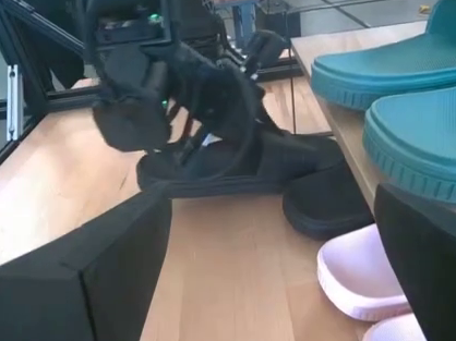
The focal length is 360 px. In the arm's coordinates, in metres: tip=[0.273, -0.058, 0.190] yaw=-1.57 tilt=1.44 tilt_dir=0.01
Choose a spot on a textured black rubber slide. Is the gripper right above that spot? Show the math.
Textured black rubber slide: at (325, 206)
Going straight down, the gripper lands: below the picture
Offset right in the picture: about 0.061 m
Offset up in the picture: about 0.207 m
Picture right, in the arm's axes = (cos(yaw), sin(yaw)) = (cos(-1.57), sin(-1.57)) = (0.001, -1.000)
Picture up, in the arm's axes = (-sin(yaw), cos(yaw)) = (1.000, 0.001)
Move = offset right * picture right + offset up * picture up = 0.061 * (0.001, -1.000) + 0.207 * (1.000, 0.001) = (0.207, -0.061) m
Target = tip + move = (0.273, -0.058) + (0.207, -0.061) = (0.480, -0.119) m
Length of the move = sqrt(0.207^2 + (-0.061)^2) = 0.216 m
Lined up (within 0.02 m)? 0.216 >= 0.02, so no
